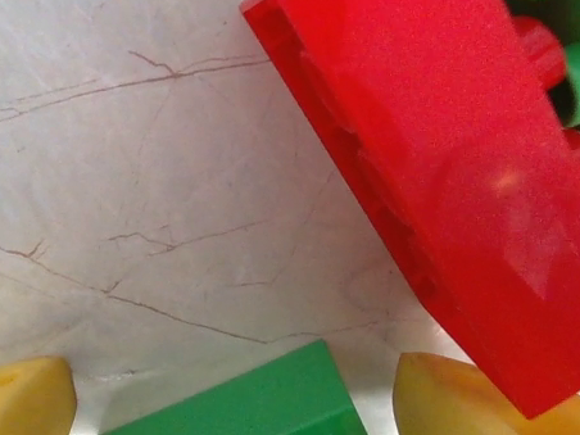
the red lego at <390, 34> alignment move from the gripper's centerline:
right 0.015 m; up 0.065 m
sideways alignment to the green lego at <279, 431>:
right 0.007 m
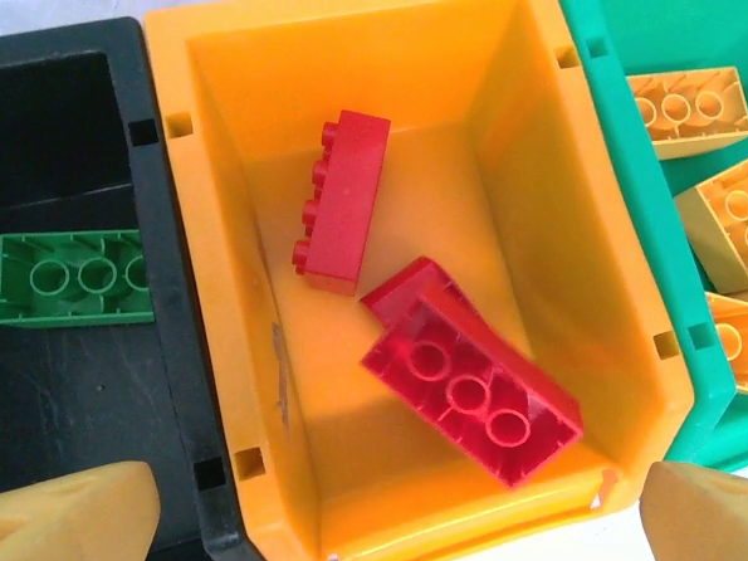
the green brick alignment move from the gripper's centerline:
left 0.123 m; up 0.001 m
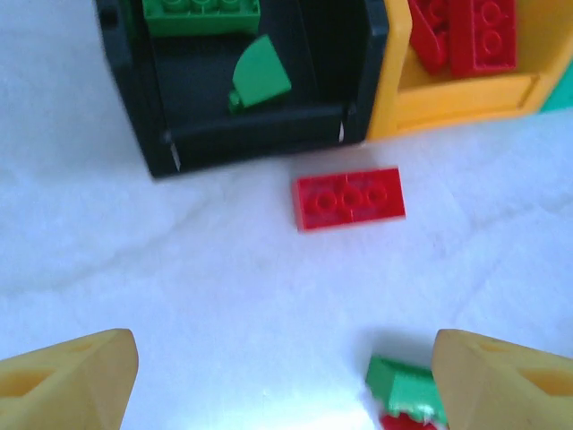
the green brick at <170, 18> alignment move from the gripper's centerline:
left 0.062 m; up 0.086 m
